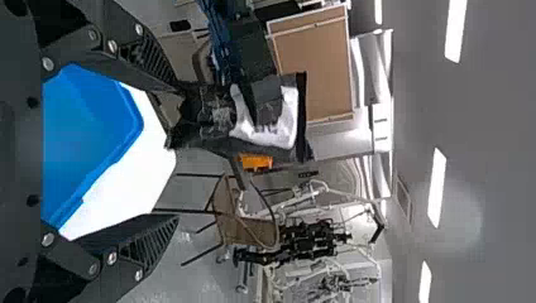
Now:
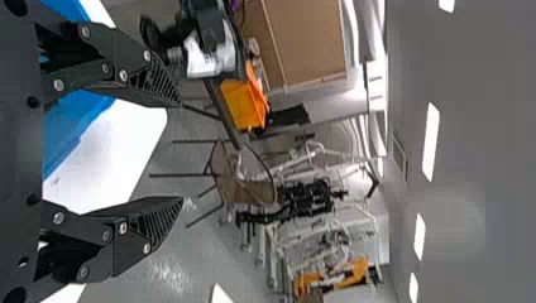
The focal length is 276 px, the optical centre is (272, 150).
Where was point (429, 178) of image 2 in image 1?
[434, 223]
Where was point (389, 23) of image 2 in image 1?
[396, 70]
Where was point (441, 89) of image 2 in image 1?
[447, 135]
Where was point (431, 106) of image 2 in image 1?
[438, 152]
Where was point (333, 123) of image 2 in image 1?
[337, 161]
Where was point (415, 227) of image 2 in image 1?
[420, 276]
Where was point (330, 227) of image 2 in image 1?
[330, 270]
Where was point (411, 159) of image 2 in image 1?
[416, 203]
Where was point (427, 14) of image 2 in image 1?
[433, 63]
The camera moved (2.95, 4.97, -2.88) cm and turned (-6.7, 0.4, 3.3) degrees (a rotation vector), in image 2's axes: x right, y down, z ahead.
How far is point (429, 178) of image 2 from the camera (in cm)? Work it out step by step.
Match in image 1: (434, 223)
Lens distortion: small
Corrected for the turn = (434, 223) rotated by (6.7, -0.4, -3.3) degrees = (431, 180)
Shift in x = 431 - 429 = 2 px, too small to triangulate
Estimated depth ≈ 401.8 cm
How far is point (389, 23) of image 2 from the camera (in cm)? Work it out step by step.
Match in image 1: (396, 70)
Lens distortion: small
Corrected for the turn = (396, 70) rotated by (6.7, -0.4, -3.3) degrees = (393, 27)
Shift in x = 393 - 389 = 4 px, too small to triangulate
Estimated depth ≈ 424.0 cm
